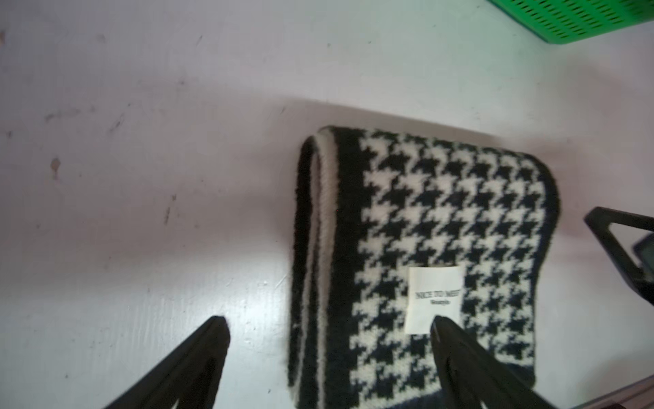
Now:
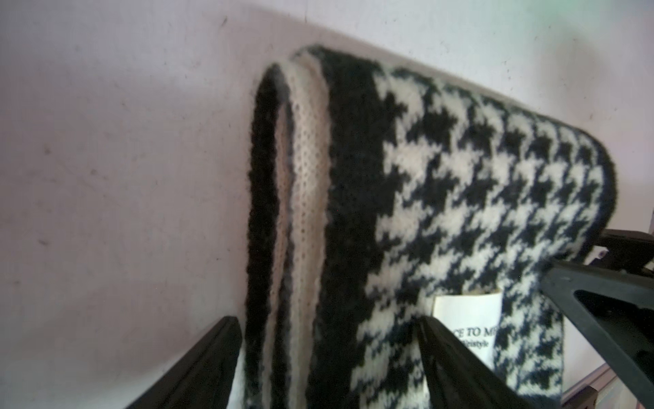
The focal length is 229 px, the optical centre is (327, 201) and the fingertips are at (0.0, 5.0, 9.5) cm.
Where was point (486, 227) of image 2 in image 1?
[439, 221]
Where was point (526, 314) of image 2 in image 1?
[491, 292]
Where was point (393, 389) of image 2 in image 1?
[383, 326]
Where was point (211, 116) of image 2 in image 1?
[275, 159]
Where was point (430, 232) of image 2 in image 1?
[397, 220]
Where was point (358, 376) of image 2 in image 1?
[357, 308]
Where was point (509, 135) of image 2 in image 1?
[452, 164]
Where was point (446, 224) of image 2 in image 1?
[407, 216]
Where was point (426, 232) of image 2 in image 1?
[394, 219]
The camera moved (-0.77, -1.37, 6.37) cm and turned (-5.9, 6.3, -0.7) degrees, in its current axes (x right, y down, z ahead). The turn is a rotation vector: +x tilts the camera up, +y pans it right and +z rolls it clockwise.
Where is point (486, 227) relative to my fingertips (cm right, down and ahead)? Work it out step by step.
Match in image 1: (439, 221)
Lens distortion: small
Without the rotation = (439, 221) rotated by (5.9, -6.3, 0.7) degrees = (409, 198)
Parallax in x = 409 - 486 = -77 px
Pixels from centre = 409 - 327 = 82 px
Depth = (focal length × move right - pixels from centre × move ahead) / parallax = (229 × (-0.77) - 82 × 6.37) / (-77) = (-176.33 - 522.34) / (-77) = -698.67 / (-77) = 9.1 cm
Right of the camera = (x - centre x) × depth / focal length = (486 - 327) × 9.1 / 229 = 6.3 cm
Down from the camera = (y - centre y) × depth / focal length = (227 - 201) × 9.1 / 229 = 1.0 cm
Offset = (right, down, depth) - fingertips = (6.3, 1.0, 9.1) - (0.0, 5.0, 9.5) = (6.3, -4.0, -0.4) cm
Between the fingers? no
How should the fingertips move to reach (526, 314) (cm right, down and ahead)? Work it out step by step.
Match in image 1: (491, 292)
Lens distortion: small
Without the rotation = (491, 292) rotated by (5.9, -6.3, 0.7) degrees = (450, 262)
Parallax in x = 450 - 526 = -76 px
Pixels from centre = 450 - 327 = 123 px
Depth = (focal length × move right - pixels from centre × move ahead) / parallax = (229 × (-0.77) - 123 × 6.37) / (-76) = (-176.33 - 783.51) / (-76) = -959.84 / (-76) = 12.6 cm
Right of the camera ≈ 11.0 cm
Down from the camera ≈ 5.8 cm
Offset = (right, down, depth) - fingertips = (11.0, 5.8, 12.6) - (0.0, 5.0, 9.5) = (11.0, 0.8, 3.1) cm
Between the fingers? no
